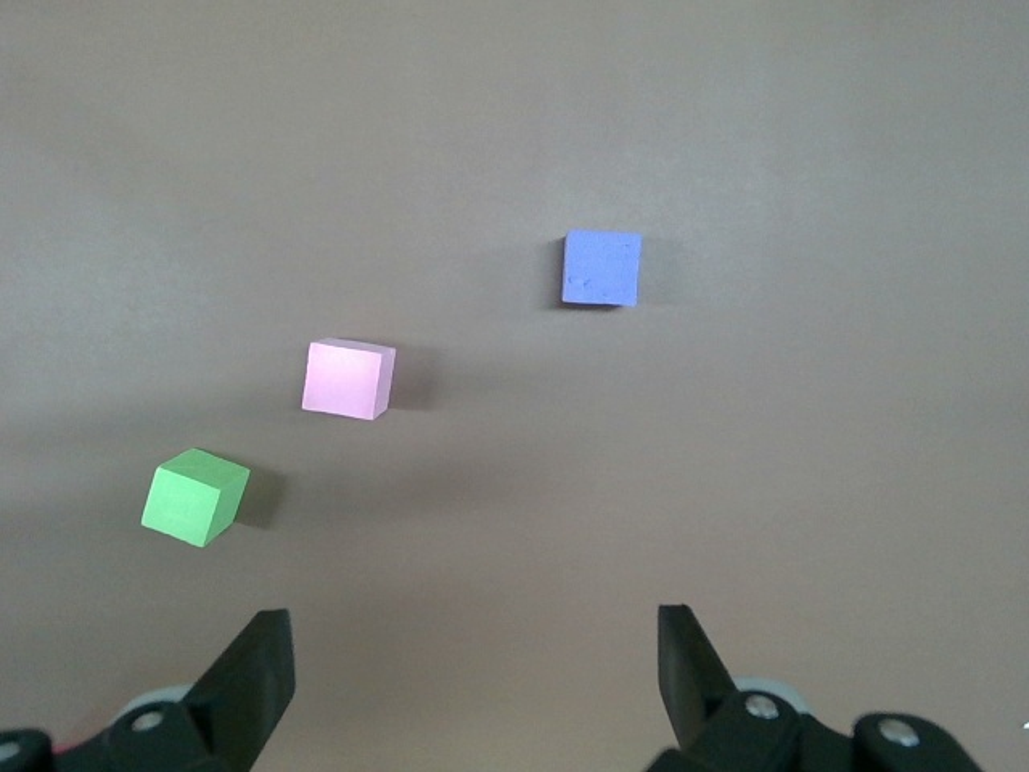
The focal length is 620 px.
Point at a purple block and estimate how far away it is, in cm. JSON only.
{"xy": [602, 258], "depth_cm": 50.9}
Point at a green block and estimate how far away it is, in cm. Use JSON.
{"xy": [198, 486], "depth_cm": 54.8}
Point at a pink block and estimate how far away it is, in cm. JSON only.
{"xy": [348, 381], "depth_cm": 52.3}
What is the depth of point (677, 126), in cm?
55.0
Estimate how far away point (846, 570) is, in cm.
61.0
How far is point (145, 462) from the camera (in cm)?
61.2
